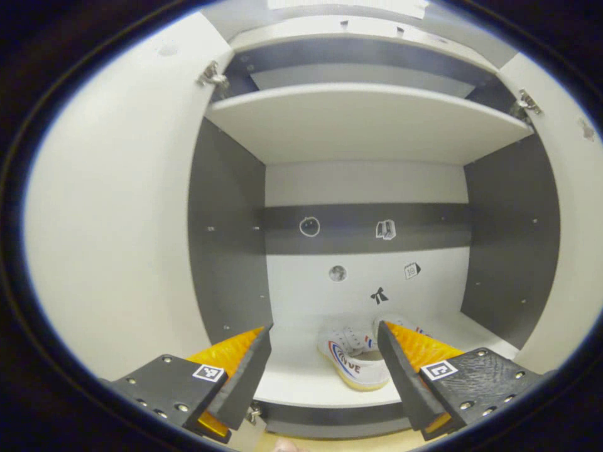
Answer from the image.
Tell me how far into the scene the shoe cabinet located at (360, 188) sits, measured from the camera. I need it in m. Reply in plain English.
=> 0.436 m.
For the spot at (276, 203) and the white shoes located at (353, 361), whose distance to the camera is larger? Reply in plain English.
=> It's the spot at (276, 203).
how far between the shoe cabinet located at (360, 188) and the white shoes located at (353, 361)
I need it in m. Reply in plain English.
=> Just about 0.395 m.
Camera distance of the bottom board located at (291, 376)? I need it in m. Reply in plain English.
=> Maybe 0.264 m.
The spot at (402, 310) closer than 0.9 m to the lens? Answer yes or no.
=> Yes.
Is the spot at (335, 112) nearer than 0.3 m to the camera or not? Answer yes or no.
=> Yes.
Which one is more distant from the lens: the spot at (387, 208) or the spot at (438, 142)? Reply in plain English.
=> The spot at (387, 208), it's more distant.
